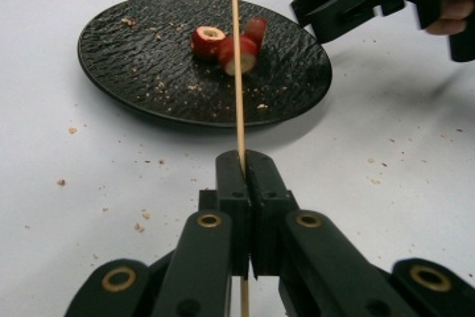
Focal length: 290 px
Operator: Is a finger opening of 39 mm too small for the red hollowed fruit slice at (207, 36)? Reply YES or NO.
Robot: NO
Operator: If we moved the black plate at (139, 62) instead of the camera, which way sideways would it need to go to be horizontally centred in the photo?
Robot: right
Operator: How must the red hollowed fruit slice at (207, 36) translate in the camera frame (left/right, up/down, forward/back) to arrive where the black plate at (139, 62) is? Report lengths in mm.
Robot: left 55 mm; down 24 mm; back 8 mm
